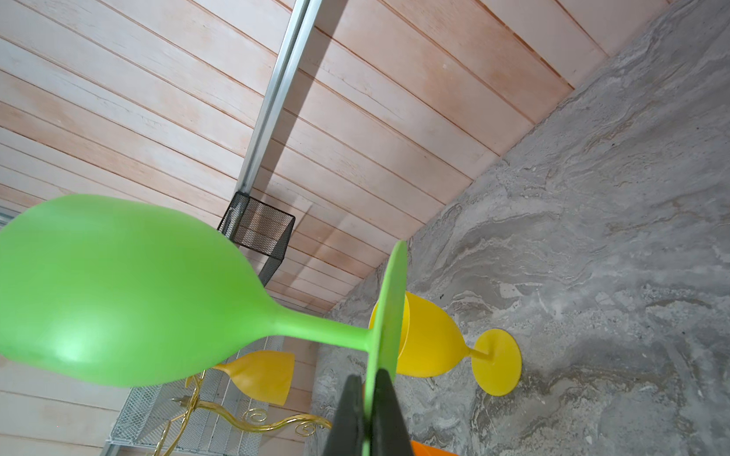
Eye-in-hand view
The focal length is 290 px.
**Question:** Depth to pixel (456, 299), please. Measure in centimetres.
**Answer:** Close to 49 cm.

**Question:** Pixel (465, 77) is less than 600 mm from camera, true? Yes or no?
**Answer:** yes

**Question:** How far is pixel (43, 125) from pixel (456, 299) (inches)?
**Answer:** ~34 in

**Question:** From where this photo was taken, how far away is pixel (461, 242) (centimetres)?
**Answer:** Roughly 52 cm.

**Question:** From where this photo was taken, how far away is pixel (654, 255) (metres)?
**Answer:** Close to 0.28 m.

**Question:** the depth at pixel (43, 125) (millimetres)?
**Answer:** That's 583 mm.

